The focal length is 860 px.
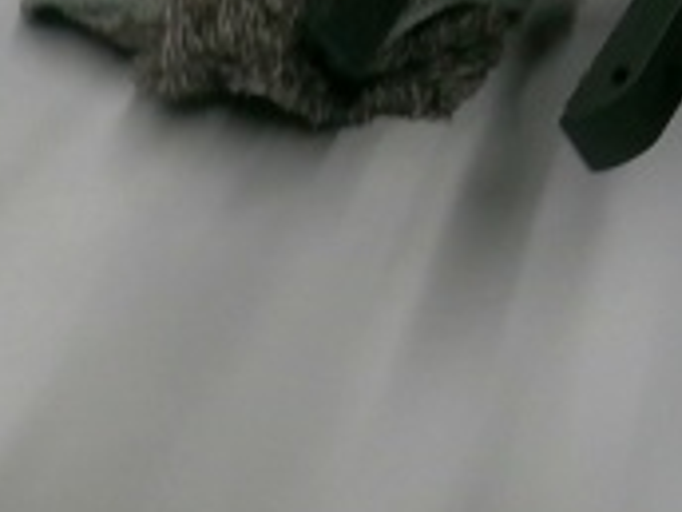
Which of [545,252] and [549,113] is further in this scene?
[549,113]

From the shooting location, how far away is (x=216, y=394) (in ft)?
0.631

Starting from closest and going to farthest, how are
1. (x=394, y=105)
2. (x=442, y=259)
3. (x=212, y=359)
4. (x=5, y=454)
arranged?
1. (x=5, y=454)
2. (x=212, y=359)
3. (x=442, y=259)
4. (x=394, y=105)

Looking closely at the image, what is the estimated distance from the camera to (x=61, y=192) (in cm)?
22.7

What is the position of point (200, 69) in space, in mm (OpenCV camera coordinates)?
(-37, -48, 225)

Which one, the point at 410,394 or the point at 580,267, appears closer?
the point at 410,394

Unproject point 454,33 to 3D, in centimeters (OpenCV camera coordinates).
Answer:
(3.1, -6.1, 25.0)

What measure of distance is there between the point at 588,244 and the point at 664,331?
0.099 ft

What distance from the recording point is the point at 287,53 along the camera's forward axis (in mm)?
219

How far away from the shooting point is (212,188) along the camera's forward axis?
0.233m

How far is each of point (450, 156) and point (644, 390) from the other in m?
0.084

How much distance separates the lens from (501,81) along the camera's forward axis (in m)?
0.270

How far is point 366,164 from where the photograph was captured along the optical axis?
24.3cm

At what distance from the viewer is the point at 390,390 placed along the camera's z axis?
0.197 meters

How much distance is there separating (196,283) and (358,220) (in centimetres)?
4.7

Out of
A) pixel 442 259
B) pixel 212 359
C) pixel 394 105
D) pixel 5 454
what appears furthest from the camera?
pixel 394 105

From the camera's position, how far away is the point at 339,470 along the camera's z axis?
183mm

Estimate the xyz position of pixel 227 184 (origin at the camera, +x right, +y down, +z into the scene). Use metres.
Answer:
(-0.031, -0.019, 0.234)

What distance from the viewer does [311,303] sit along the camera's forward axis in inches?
8.31

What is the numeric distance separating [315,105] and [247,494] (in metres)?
0.109

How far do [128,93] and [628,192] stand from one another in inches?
5.66

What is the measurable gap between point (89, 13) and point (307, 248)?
10.0 centimetres

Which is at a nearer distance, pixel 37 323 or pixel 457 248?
pixel 37 323
